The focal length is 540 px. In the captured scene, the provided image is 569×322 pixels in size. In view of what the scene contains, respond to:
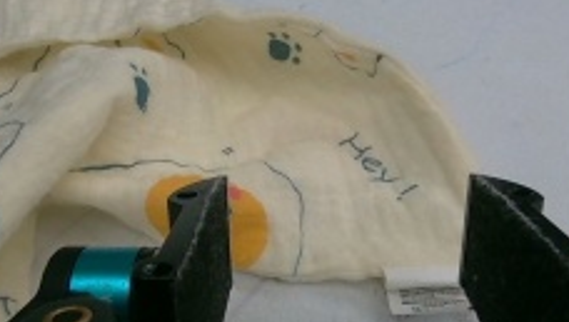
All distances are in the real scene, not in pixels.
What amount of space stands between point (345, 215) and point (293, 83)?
54 mm

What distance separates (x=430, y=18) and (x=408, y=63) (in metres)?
0.04

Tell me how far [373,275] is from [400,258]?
0.01 metres

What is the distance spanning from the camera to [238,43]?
0.647 ft

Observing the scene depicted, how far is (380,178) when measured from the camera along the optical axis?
0.18m

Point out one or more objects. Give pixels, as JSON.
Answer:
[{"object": "cloth", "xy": [138, 126]}]

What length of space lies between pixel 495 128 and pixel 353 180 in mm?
70

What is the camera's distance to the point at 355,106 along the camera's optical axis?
0.641 feet

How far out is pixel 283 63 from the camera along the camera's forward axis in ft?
0.65

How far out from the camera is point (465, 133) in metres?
0.21

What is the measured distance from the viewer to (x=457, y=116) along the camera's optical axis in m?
0.22

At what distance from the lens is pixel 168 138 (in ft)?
0.56

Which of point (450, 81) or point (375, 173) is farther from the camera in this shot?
point (450, 81)

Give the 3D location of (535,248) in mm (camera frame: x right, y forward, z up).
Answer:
(37, 78, -13)

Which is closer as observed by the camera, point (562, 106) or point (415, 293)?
point (415, 293)

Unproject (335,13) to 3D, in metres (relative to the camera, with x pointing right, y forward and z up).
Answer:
(0.024, 0.253, 0.067)

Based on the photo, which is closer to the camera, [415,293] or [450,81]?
[415,293]

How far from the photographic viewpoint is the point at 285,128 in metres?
0.19
